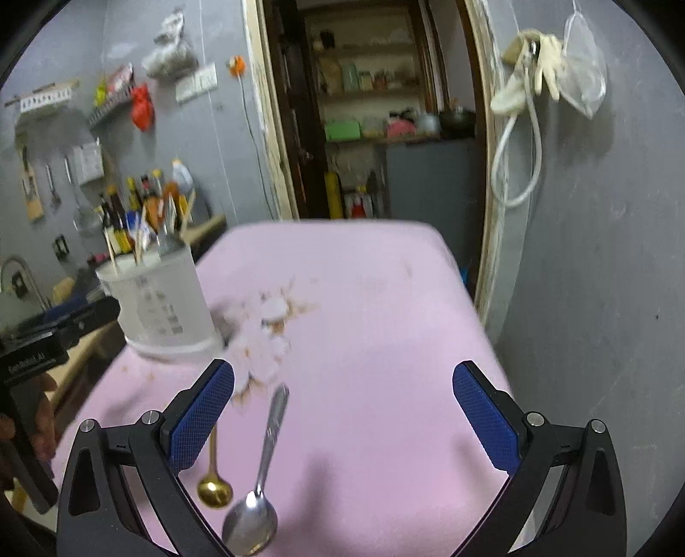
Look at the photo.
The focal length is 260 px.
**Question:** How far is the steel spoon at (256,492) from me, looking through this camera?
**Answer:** 5.7 in

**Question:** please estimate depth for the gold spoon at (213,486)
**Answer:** 5.8 in

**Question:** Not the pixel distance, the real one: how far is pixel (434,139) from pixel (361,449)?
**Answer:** 46.8 in

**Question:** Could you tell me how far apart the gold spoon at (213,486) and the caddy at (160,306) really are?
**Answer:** 7.5 in

